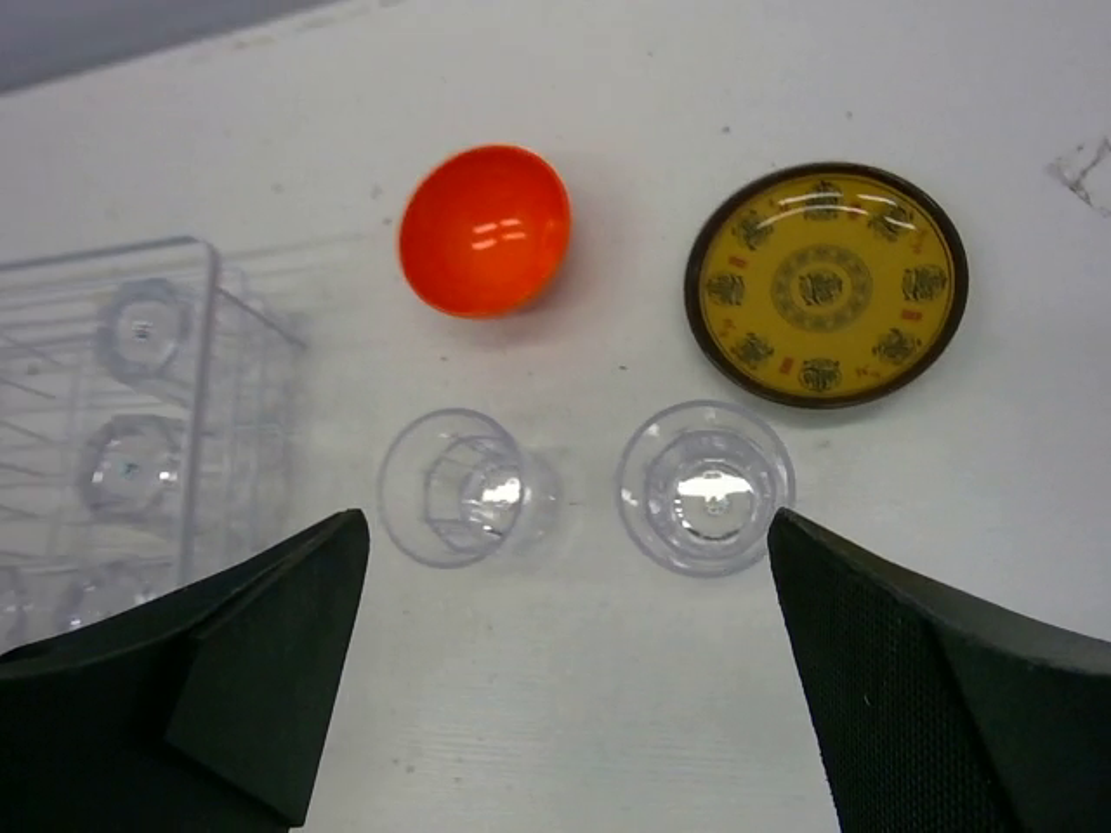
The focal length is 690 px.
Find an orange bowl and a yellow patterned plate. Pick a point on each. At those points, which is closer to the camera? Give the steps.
Orange bowl: at (483, 238), depth ~ 44.6 cm
Yellow patterned plate: at (827, 276), depth ~ 39.5 cm
Comparison: 39.5 < 44.6
Closer: yellow patterned plate
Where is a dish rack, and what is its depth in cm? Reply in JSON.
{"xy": [148, 372], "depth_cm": 39.7}
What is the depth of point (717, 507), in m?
0.401
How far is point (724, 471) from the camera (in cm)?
40.4
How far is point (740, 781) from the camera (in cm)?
37.1
